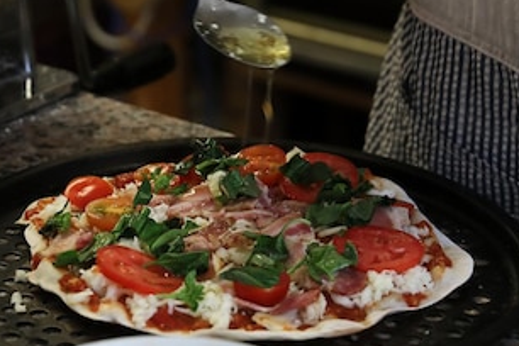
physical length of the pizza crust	8.7 inches.
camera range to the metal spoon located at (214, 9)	53.3 inches.
